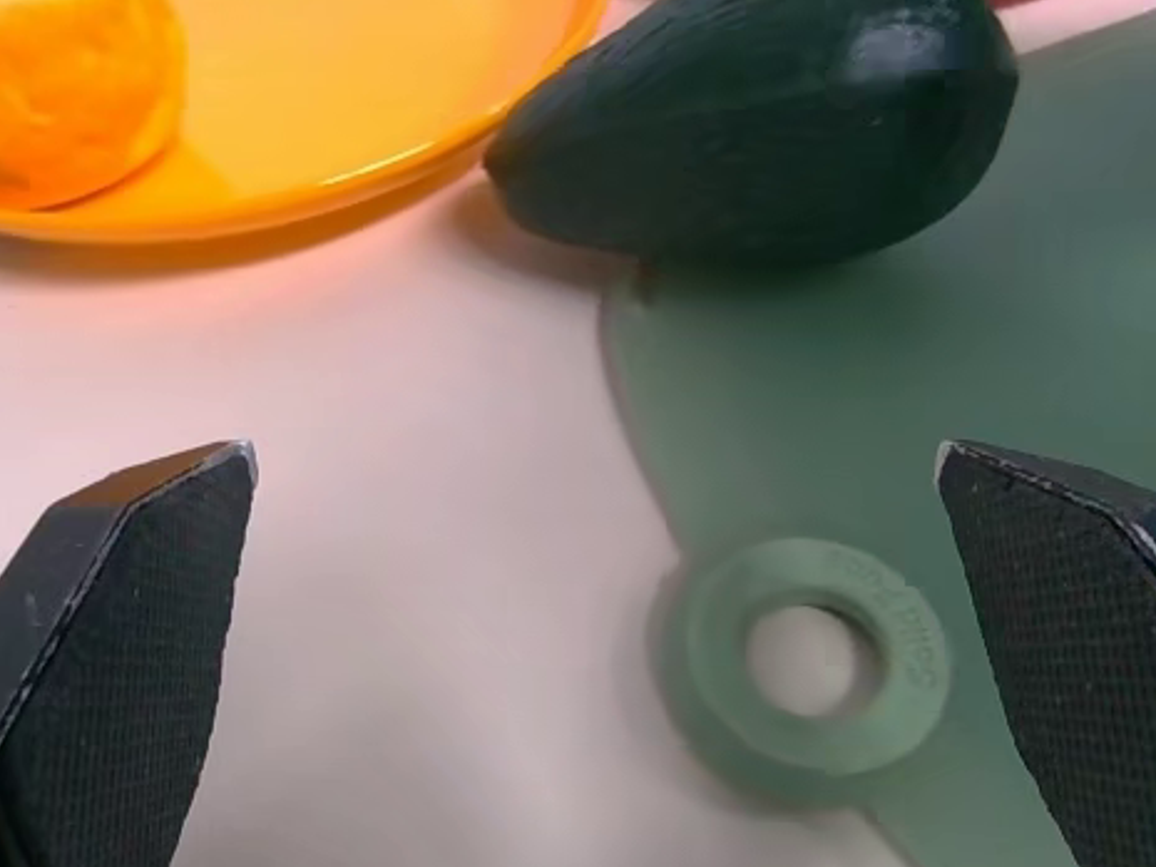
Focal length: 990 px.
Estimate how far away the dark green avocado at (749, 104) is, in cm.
16.7
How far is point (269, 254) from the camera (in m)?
0.212
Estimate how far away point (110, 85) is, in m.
0.204
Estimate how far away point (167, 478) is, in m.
0.084
